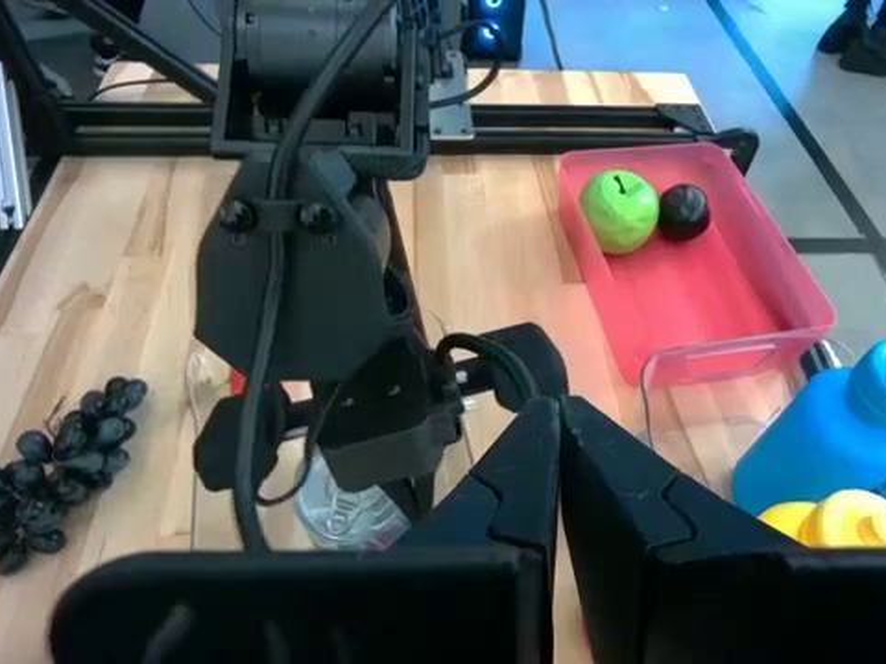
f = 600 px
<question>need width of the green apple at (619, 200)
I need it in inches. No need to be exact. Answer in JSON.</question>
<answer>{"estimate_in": 3}</answer>
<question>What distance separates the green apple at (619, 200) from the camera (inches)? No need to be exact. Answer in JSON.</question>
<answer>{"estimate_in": 22}</answer>
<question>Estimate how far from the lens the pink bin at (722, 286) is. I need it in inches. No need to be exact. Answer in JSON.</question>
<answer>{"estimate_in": 24}</answer>
